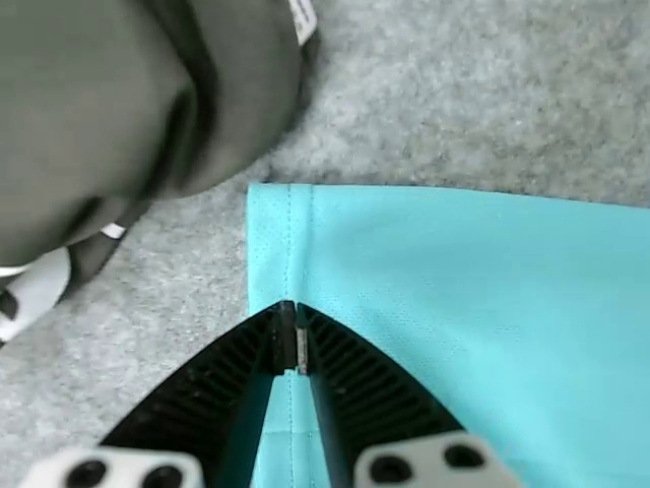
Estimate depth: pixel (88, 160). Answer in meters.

0.097 m, roughly.

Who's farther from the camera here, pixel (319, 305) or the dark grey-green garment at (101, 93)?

That would be pixel (319, 305).

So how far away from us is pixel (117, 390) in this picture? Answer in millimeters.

I'd estimate 167 mm.

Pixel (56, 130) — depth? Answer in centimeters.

Maybe 9.4 cm.

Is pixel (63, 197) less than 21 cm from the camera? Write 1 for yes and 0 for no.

1

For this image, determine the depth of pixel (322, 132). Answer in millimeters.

It's about 137 mm away.

